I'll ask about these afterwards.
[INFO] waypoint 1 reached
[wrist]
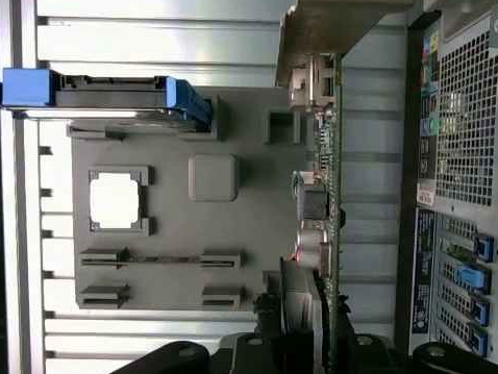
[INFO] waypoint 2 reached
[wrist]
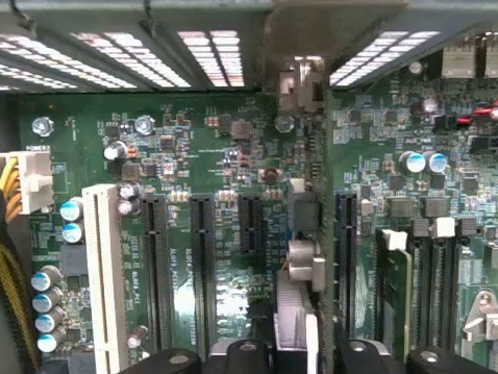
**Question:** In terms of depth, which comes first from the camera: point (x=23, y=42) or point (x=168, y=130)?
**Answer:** point (x=23, y=42)

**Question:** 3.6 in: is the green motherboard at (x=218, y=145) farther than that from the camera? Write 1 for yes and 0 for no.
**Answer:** 1

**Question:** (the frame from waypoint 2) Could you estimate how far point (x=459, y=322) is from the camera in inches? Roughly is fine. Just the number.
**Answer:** 7

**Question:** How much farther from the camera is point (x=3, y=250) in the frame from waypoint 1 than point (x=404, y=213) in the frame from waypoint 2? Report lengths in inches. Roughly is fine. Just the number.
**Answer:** 10

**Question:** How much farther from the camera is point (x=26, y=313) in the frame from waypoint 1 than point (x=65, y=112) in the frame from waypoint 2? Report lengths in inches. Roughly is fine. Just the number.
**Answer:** 9

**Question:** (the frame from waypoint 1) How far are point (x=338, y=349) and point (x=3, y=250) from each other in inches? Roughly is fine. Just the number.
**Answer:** 16

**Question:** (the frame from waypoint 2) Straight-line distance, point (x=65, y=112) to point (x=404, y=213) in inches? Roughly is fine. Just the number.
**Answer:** 6

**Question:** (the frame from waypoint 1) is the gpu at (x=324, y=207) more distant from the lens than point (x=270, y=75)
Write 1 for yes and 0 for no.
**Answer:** 0

